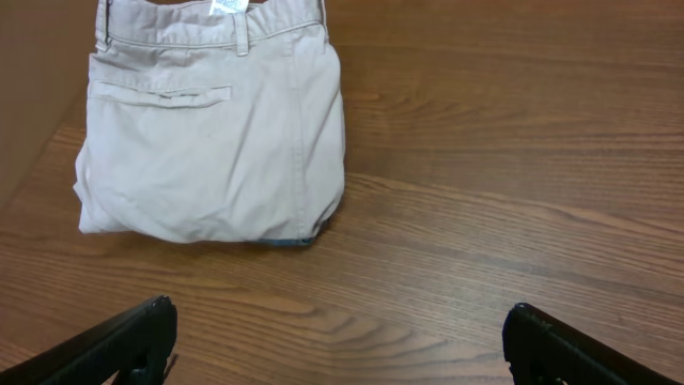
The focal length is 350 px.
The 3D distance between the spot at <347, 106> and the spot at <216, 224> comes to 238 millimetres.
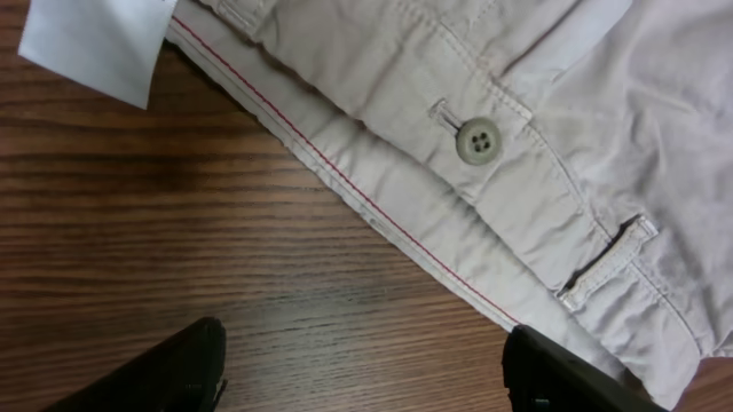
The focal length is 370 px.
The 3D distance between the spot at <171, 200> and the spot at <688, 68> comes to 239 millimetres.
